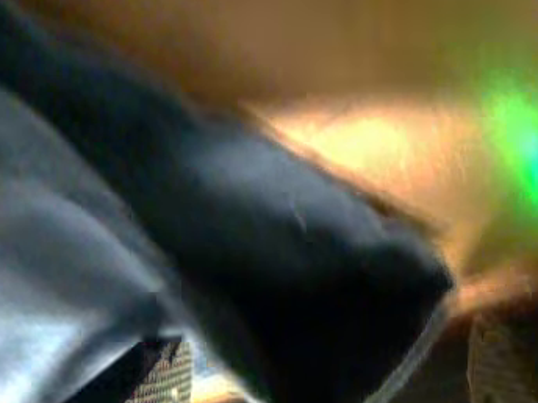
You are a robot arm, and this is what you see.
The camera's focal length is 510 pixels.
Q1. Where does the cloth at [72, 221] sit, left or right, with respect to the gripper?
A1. left

